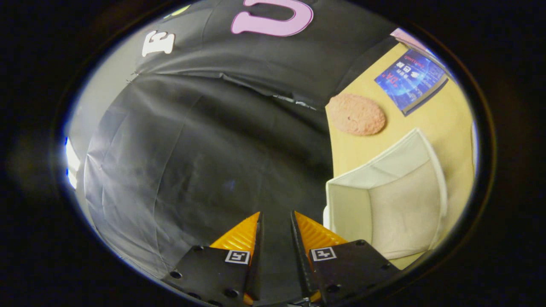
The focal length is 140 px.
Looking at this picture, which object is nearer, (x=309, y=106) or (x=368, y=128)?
(x=368, y=128)

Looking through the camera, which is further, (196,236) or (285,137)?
(285,137)

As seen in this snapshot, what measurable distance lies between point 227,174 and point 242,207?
15.0cm

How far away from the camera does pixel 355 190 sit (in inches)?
10.22

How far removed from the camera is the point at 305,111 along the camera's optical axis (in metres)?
0.694

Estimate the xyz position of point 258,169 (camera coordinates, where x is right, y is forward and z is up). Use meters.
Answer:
(-0.069, 0.531, -0.047)

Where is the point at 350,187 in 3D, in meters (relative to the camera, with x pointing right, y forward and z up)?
(0.152, 0.256, -0.068)

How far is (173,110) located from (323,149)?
753mm

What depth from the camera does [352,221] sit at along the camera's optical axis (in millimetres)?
221

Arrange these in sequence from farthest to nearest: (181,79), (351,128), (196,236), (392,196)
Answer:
(181,79) > (196,236) > (351,128) > (392,196)

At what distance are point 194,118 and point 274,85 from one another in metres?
0.433

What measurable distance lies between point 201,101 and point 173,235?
2.239ft

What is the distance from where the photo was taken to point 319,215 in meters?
0.541

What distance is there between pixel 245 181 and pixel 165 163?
34.4 centimetres

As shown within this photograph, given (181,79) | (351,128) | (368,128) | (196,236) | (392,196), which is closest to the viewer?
(392,196)

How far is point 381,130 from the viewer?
30.6 centimetres

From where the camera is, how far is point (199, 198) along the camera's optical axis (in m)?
0.440

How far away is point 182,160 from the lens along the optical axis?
45.7 cm

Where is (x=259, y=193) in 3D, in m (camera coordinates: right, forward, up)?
(-0.064, 0.506, -0.147)

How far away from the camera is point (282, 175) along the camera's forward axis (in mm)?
552

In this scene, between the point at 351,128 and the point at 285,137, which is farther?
the point at 285,137

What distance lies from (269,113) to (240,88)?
0.224 meters

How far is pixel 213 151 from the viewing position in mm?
500
